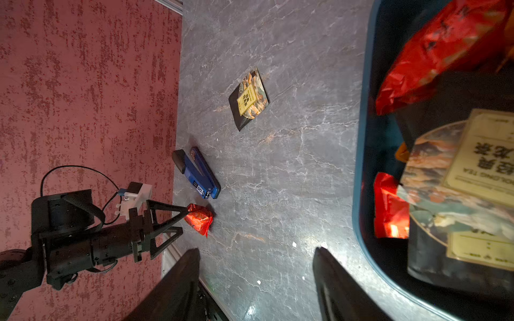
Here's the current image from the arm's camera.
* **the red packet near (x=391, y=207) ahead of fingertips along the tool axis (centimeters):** 5.8
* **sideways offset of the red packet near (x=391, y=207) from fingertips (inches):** right by 4.6
